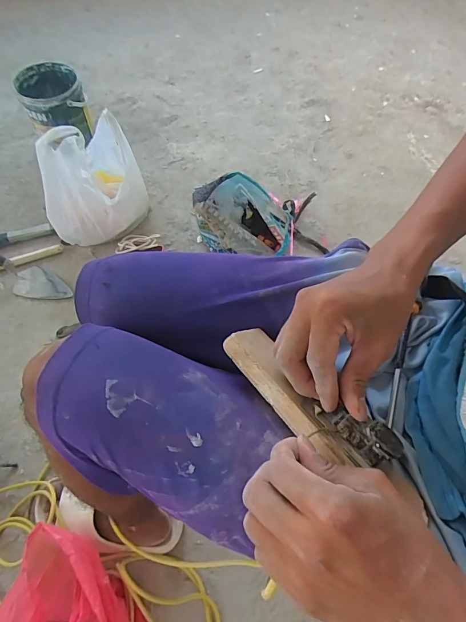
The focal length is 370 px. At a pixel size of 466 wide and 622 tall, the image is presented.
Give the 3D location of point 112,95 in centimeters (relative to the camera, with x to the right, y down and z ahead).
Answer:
(-40.5, -72.4, 123.2)

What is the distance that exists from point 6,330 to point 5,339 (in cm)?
2.3

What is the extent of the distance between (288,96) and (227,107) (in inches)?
9.38

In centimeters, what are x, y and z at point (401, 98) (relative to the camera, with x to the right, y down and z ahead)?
(61.7, -77.8, 133.8)

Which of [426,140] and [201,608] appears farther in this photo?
[426,140]

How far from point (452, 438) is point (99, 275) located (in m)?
0.348

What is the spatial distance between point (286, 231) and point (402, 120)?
0.843m

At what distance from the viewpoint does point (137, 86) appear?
125.9cm

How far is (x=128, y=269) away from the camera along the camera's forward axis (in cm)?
36.6

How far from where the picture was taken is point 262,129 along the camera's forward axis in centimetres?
122.5

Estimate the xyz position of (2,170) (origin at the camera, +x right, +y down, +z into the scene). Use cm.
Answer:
(-67.2, -40.9, 106.7)

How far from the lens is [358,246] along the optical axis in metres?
0.400

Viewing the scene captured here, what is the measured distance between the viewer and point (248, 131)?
121.0cm

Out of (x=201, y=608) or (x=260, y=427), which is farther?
(x=201, y=608)

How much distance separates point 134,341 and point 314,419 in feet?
0.565

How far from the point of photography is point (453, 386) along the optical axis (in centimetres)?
30.9

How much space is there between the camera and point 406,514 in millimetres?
204

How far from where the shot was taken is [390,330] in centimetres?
26.4

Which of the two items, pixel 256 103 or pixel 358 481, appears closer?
pixel 358 481

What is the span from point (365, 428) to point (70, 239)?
0.887 meters

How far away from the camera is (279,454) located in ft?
0.761

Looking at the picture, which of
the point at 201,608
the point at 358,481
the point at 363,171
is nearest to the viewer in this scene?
the point at 358,481

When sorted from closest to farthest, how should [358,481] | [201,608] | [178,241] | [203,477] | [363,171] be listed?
1. [358,481]
2. [203,477]
3. [201,608]
4. [178,241]
5. [363,171]
